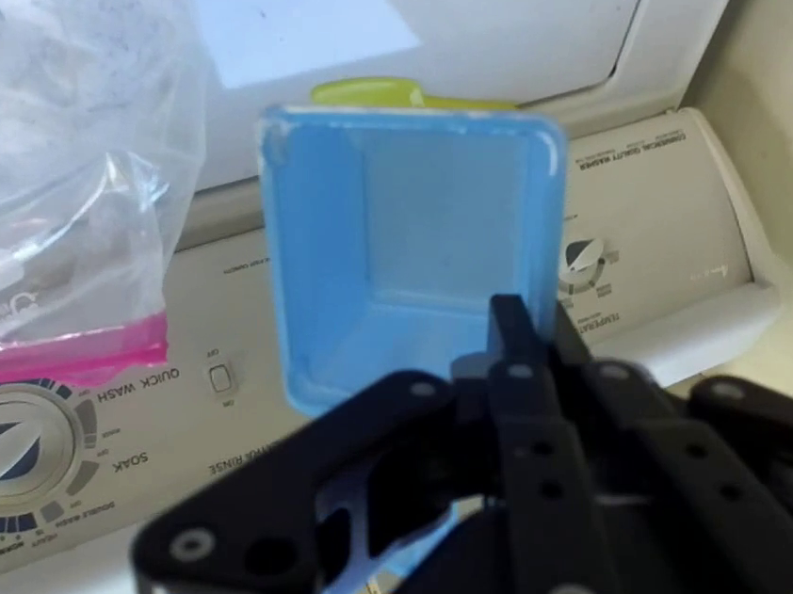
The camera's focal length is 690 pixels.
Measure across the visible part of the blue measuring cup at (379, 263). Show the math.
Physical span: about 7.1 cm
Edges: (271, 261), (558, 267)
Apparent span = sqrt((558 - 271)^2 + (267 - 261)^2) = 287 px
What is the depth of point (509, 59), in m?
0.461
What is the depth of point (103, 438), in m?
0.407
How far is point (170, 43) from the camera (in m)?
0.331
